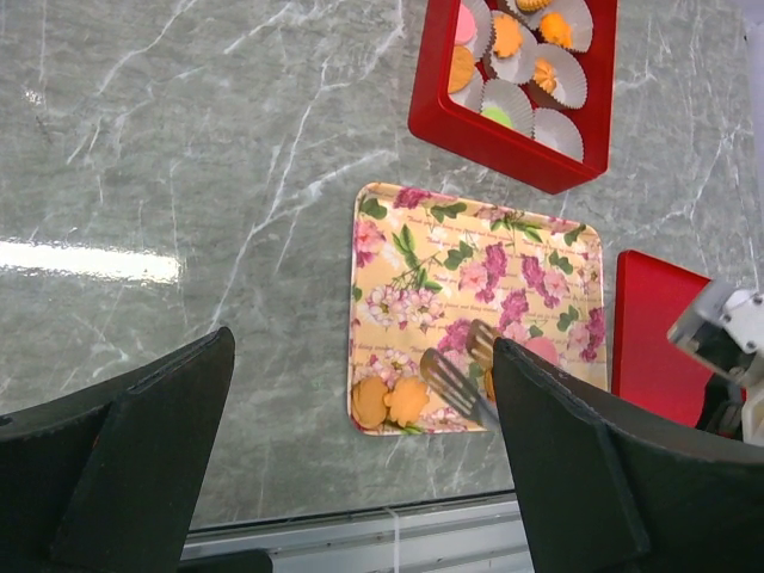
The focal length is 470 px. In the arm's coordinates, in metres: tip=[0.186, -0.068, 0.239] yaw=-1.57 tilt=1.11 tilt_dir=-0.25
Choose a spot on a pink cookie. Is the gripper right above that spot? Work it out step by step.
Pink cookie: pixel (468, 29)
Going straight down, the gripper lands at: (238, 357)
Offset right in the image ≈ 0.201 m
Offset up in the image ≈ 0.336 m
Image right, in the arm's axes = (cos(yaw), sin(yaw)) = (cos(-1.57), sin(-1.57)) = (0.001, -1.000)
Image up, in the arm's axes = (-sin(yaw), cos(yaw)) = (1.000, 0.001)
Move = offset right × image right + offset up × image up = 0.201 × (0.001, -1.000) + 0.336 × (1.000, 0.001) = (0.336, -0.201) m
Target = tip + move = (0.186, -0.068) + (0.336, -0.201) = (0.522, -0.269) m
Distance to move = √(0.336² + (-0.201)²) = 0.392 m
Lined up (within 0.02 m)? 0.392 ≥ 0.02, so no
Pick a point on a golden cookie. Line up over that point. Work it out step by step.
Golden cookie: pixel (407, 399)
Going straight down, the gripper lands at: (238, 357)
Offset right in the image ≈ 0.135 m
Offset up in the image ≈ -0.031 m
Image right, in the arm's axes = (cos(yaw), sin(yaw)) = (cos(-1.57), sin(-1.57)) = (0.001, -1.000)
Image up, in the arm's axes = (-sin(yaw), cos(yaw)) = (1.000, 0.001)
Move = offset right × image right + offset up × image up = 0.135 × (0.001, -1.000) + (-0.031) × (1.000, 0.001) = (-0.031, -0.135) m
Target = tip + move = (0.186, -0.068) + (-0.031, -0.135) = (0.155, -0.203) m
Distance to move = √((-0.031)² + (-0.135)²) = 0.139 m
Lined up already (within 0.02 m)? 0.139 ≥ 0.02, so no
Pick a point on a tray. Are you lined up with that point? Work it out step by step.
Tray: pixel (442, 262)
Going straight down, the gripper lands at: (238, 357)
Offset right in the image ≈ 0.178 m
Offset up in the image ≈ 0.093 m
Image right, in the arm's axes = (cos(yaw), sin(yaw)) = (cos(-1.57), sin(-1.57)) = (0.001, -1.000)
Image up, in the arm's axes = (-sin(yaw), cos(yaw)) = (1.000, 0.001)
Move = offset right × image right + offset up × image up = 0.178 × (0.001, -1.000) + 0.093 × (1.000, 0.001) = (0.093, -0.178) m
Target = tip + move = (0.186, -0.068) + (0.093, -0.178) = (0.279, -0.246) m
Distance to move = √(0.093² + (-0.178)²) = 0.201 m
Lined up (within 0.02 m)? 0.201 ≥ 0.02, so no
